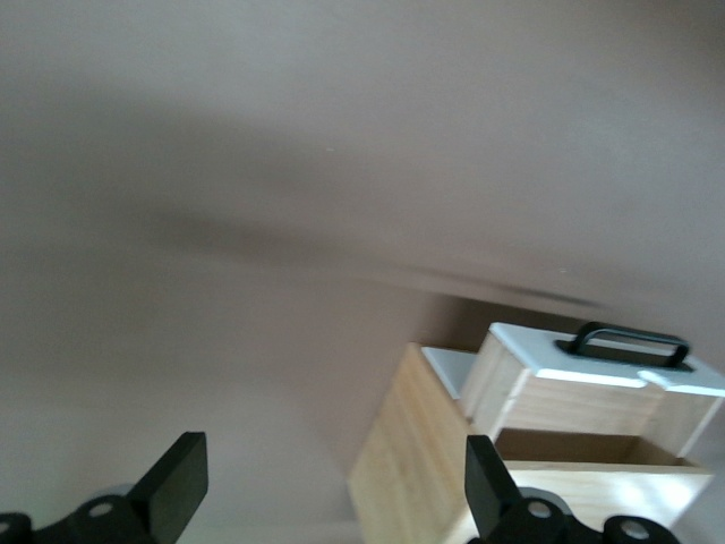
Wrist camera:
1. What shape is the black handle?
A flattened arch
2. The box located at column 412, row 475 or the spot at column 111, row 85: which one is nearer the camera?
the spot at column 111, row 85
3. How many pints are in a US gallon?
Eight pints
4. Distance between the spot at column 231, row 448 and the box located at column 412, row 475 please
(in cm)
23.5 cm
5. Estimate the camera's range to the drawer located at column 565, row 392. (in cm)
52.4 cm
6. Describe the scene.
A light wooden box-like unit with an open compartment sits at the lower right, with a black handle mounted on a white panel. Two black gripper fingers reach in from the bottom edge. The rest of the view is a plain greyish surface with soft shadows.
